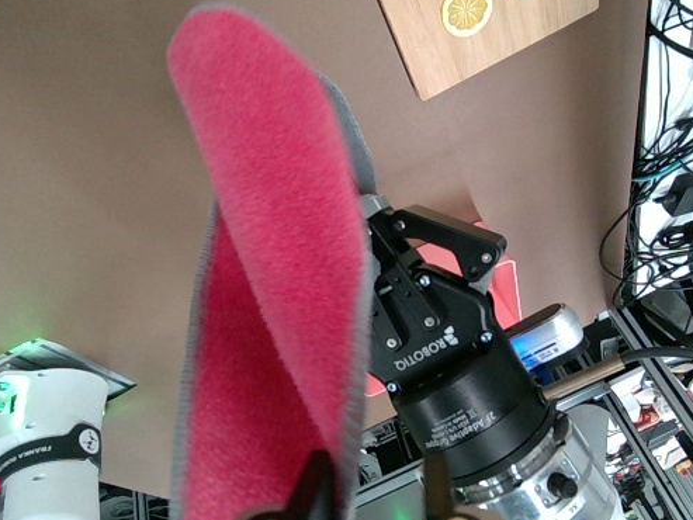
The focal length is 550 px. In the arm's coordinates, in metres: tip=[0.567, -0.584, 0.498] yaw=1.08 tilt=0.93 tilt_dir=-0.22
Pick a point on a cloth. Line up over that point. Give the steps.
Cloth: pixel (269, 257)
Spot straight below the gripper: above the image
Offset right in the image ≈ -0.012 m
Offset up in the image ≈ 0.030 m, after correcting for the viewing angle (in raw pixels, the point is below the landing spot)
Image right, in the arm's axes = (cos(yaw), sin(yaw)) = (cos(1.08), sin(1.08)) = (0.471, 0.882)
Image up, in the arm's axes = (-sin(yaw), cos(yaw)) = (-0.882, 0.471)
Move = offset right · image right + offset up · image up = -0.012 · (0.471, 0.882) + 0.030 · (-0.882, 0.471) = (-0.032, 0.004) m
Target = tip + move = (0.567, -0.584) + (-0.032, 0.004) = (0.535, -0.580) m
Length of the move = √((-0.032)² + 0.004²) = 0.032 m
Lined up to begin with (within 0.02 m)? 0.032 ≥ 0.02, so no
